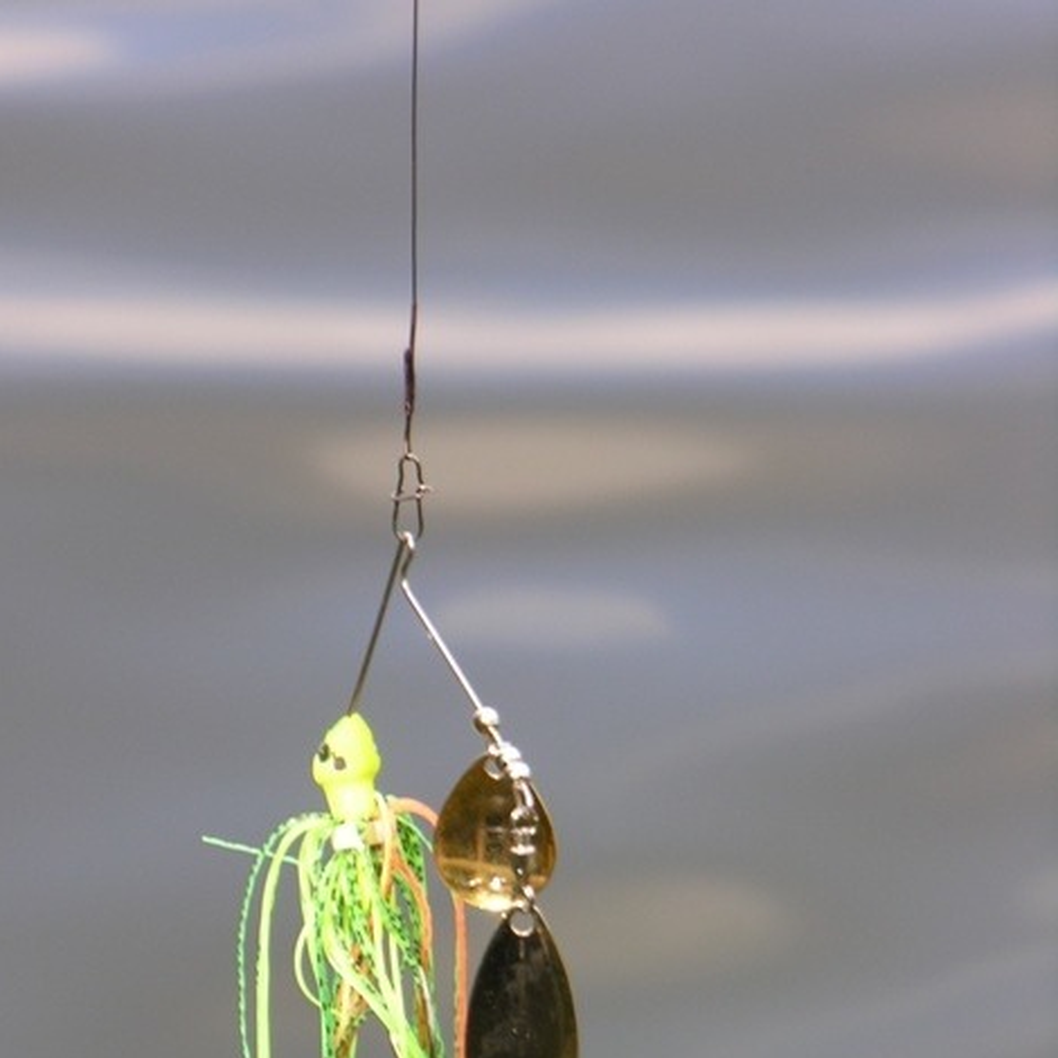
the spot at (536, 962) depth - 51.8 centimetres.
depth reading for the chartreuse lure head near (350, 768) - 53.3 centimetres.
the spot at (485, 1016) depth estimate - 51.7 centimetres.
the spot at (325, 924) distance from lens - 54.0 centimetres.
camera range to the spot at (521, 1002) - 51.7 centimetres.
